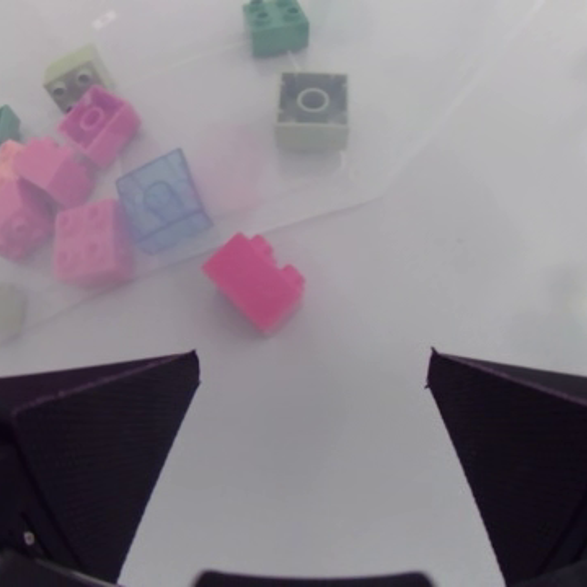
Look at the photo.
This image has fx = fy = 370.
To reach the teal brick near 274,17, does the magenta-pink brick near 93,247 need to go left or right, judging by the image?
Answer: right
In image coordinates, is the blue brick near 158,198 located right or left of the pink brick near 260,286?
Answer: left
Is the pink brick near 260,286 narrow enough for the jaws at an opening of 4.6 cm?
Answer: yes
